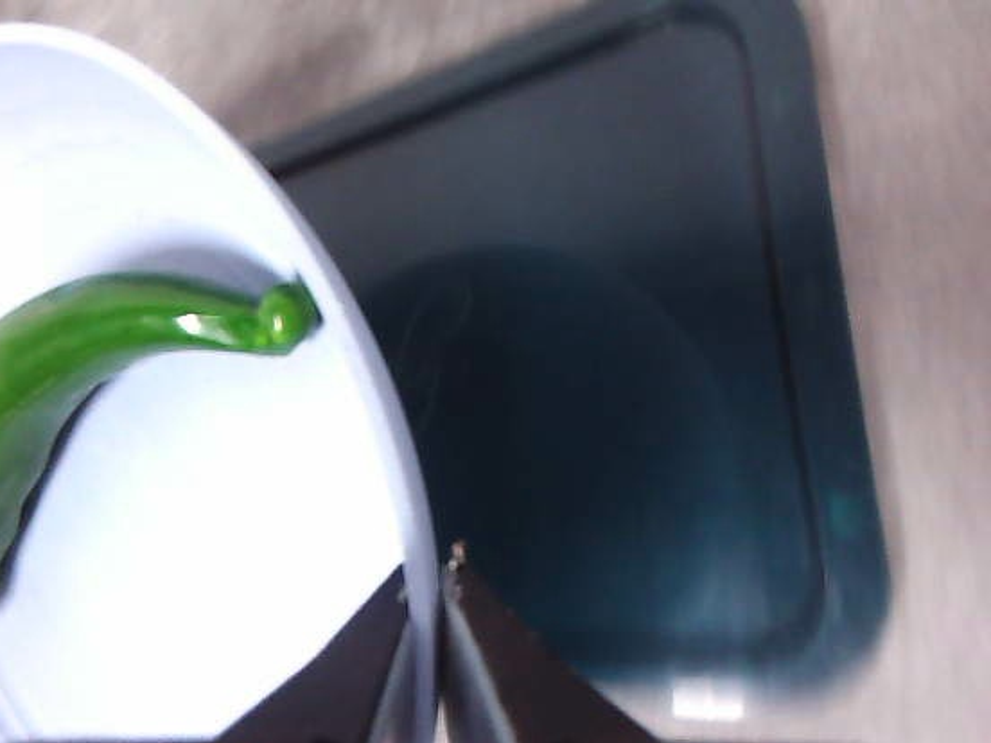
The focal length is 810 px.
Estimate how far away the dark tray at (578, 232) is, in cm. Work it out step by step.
Actual size ≈ 17.1 cm
Edges: (512, 42), (784, 679)
Size in the image = sqrt((784 - 512)^2 + (679 - 42)^2) = 693 px
Distance from the camera = focal length * actual size / size in the image = 810 * 17.1 / 693 = 20.0 cm
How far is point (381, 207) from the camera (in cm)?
23.5
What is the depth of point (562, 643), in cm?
20.6
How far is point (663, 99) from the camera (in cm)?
19.4
